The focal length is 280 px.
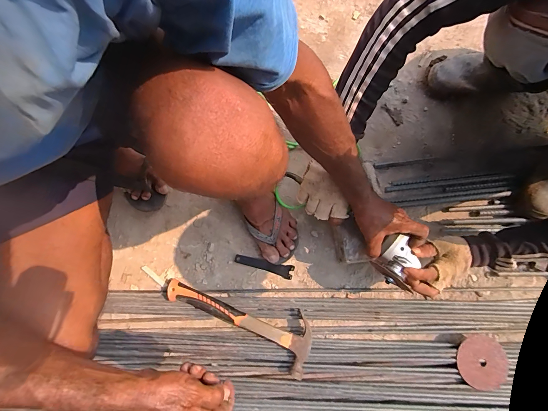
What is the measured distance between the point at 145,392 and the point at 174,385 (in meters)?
0.03

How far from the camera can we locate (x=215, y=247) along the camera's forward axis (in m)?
0.67

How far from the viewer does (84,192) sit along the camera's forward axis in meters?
0.43

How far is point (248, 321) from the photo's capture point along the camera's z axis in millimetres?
606

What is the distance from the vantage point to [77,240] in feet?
1.35

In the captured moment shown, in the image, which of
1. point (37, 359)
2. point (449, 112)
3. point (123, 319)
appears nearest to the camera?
point (37, 359)

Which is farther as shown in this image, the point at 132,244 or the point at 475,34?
the point at 475,34

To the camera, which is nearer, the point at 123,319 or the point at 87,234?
the point at 87,234

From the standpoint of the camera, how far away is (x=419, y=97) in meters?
0.77

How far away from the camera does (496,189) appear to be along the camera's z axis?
2.281 ft

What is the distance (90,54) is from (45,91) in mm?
32

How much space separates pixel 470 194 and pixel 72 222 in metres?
0.82

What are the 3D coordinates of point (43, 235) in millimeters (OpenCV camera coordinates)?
(-315, 41, 389)

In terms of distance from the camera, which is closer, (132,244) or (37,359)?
(37,359)

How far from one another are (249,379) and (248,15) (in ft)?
2.10

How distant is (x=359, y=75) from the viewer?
1.424ft

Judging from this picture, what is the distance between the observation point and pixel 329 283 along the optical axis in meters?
0.66

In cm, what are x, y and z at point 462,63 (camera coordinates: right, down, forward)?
(48.3, -36.4, 73.0)

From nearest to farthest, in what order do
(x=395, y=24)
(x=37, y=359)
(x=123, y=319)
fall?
(x=37, y=359), (x=395, y=24), (x=123, y=319)

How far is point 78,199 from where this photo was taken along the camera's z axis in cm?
42.5

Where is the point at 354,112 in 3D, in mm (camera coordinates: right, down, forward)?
(134, -155, 472)

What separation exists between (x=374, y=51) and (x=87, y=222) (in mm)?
490

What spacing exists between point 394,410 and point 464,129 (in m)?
0.68
